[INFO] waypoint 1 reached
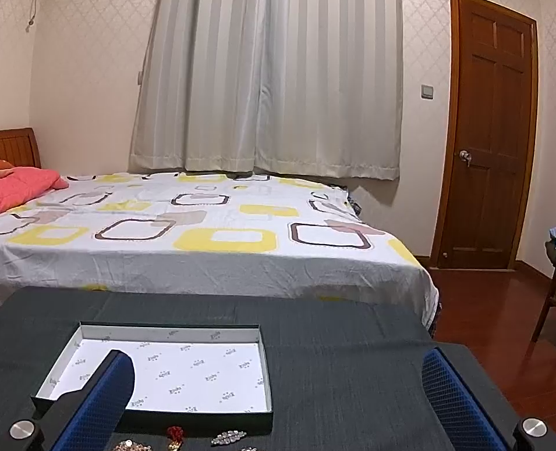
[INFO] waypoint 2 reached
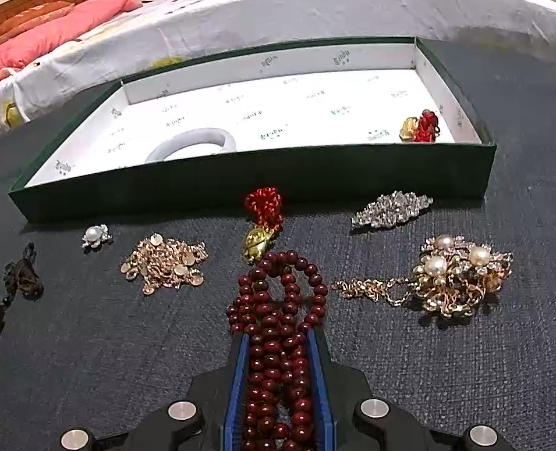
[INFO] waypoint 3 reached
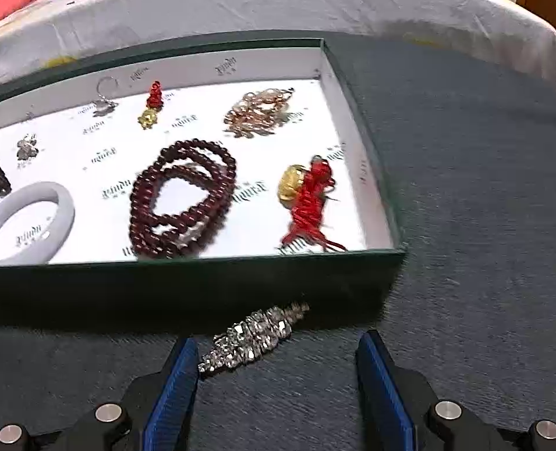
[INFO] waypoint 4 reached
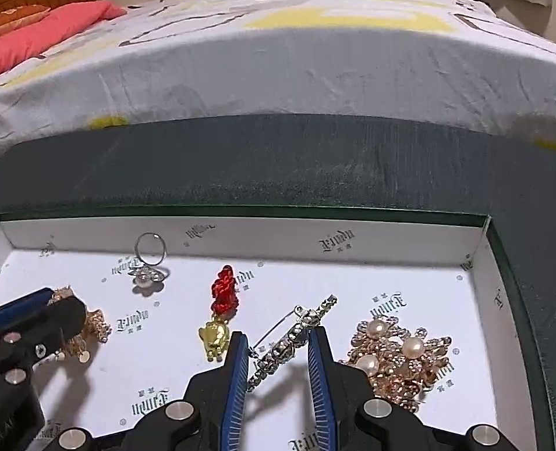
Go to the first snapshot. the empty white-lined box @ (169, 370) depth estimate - 0.50 meters
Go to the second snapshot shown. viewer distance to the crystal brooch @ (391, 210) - 0.17 meters
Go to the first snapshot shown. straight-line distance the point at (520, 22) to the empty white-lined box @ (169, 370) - 3.11 meters
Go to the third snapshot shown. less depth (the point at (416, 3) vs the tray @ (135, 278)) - the tray @ (135, 278)
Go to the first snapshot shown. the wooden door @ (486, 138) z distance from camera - 2.17 meters
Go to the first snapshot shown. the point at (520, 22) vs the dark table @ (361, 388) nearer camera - the dark table @ (361, 388)
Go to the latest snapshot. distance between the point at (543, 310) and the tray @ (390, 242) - 0.10 meters
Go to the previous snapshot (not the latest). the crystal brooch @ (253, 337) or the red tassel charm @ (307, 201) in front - the crystal brooch
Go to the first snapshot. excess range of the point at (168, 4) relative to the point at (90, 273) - 1.06 meters
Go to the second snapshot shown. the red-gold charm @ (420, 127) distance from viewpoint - 0.21 meters
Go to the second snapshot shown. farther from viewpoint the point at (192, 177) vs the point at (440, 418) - the point at (192, 177)
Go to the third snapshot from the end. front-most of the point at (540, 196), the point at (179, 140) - the point at (540, 196)
